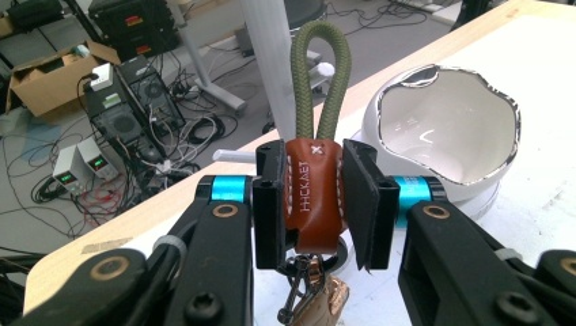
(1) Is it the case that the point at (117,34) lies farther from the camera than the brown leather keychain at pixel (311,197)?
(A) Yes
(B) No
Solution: A
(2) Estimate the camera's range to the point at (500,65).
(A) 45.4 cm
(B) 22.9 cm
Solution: A
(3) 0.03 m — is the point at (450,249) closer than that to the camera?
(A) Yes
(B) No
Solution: B
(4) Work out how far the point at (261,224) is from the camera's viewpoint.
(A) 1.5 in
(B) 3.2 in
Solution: B
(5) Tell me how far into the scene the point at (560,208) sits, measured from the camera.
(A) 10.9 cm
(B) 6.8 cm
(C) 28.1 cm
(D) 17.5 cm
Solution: C
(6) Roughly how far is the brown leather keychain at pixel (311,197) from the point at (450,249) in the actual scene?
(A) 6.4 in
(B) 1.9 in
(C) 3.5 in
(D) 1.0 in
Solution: B
